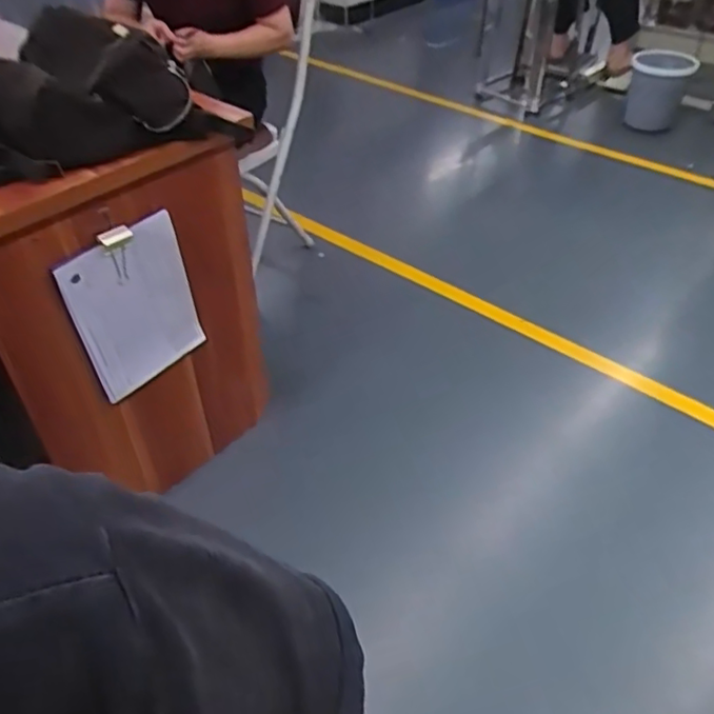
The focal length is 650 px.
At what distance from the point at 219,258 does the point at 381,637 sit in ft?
4.760

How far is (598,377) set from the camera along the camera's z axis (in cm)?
190.3

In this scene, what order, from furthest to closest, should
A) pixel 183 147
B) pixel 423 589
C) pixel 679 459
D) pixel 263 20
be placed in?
1. pixel 423 589
2. pixel 679 459
3. pixel 263 20
4. pixel 183 147

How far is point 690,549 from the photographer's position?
183.4 centimetres

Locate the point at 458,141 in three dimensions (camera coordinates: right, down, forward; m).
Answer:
(0.423, -0.896, 2.704)

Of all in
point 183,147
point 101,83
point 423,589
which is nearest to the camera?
point 101,83

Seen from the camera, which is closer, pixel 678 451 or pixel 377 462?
pixel 678 451

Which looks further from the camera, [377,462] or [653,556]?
[377,462]

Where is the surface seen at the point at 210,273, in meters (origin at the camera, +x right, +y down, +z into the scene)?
(-0.265, -0.151, 1.172)

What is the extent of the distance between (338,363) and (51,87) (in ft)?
4.193

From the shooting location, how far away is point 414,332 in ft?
6.658

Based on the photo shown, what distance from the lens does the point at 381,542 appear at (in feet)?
7.198

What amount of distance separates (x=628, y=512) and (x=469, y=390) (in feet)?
1.934

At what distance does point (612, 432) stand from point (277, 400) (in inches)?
40.37

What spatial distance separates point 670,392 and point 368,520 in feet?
3.344

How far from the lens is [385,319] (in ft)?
6.651

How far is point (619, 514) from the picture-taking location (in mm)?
1936

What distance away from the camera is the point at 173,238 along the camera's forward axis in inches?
41.96

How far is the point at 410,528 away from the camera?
216.2cm

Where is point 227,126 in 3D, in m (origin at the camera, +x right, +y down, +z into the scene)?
(-0.207, -0.369, 1.041)

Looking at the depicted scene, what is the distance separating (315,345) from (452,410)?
49.5 centimetres

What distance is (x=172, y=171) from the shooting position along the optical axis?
40.93 inches

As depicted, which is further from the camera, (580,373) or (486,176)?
(486,176)
